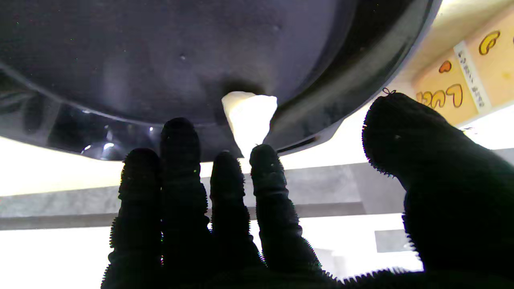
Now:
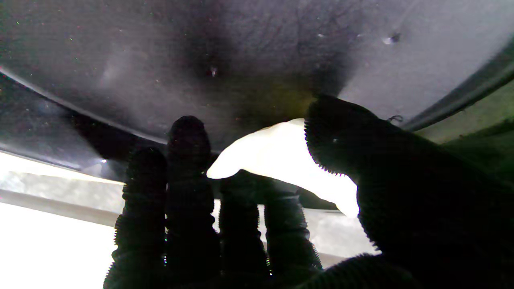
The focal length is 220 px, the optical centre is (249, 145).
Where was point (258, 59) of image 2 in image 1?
[208, 43]
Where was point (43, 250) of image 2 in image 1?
[35, 263]
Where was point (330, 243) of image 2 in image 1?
[297, 195]
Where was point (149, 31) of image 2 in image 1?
[139, 34]
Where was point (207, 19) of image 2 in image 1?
[175, 23]
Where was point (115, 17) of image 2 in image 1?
[116, 28]
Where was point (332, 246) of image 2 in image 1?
[299, 197]
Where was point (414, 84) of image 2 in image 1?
[299, 46]
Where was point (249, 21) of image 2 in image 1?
[199, 22]
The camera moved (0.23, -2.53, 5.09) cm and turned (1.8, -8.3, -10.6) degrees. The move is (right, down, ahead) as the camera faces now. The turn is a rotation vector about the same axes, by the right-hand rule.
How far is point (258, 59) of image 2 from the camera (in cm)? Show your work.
Same point in image 1: (208, 43)
Lens distortion: small
Corrected for the turn = (208, 43) rotated by (-1.8, 8.3, 10.6) degrees = (259, 49)
Parallax in y = 49 - 59 = -10 px
Pixels from centre = 49 - 145 = -96 px
Depth = (focal length * move down - pixels from centre * move ahead) / parallax = (220 * (-2.53) - (-96) * 5.09) / (-10) = (-556.6 - (-488.64)) / (-10) = -67.96 / (-10) = 6.8 cm
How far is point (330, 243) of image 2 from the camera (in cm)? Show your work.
Same point in image 1: (297, 195)
Lens distortion: small
Corrected for the turn = (297, 195) rotated by (-1.8, 8.3, 10.6) degrees = (321, 216)
Parallax in y = 216 - 243 = -27 px
Pixels from centre = 216 - 145 = 71 px
Depth = (focal length * move down - pixels from centre * move ahead) / parallax = (220 * (-2.53) - 71 * 5.09) / (-27) = (-556.6 - 361.39) / (-27) = -917.99 / (-27) = 34.0 cm
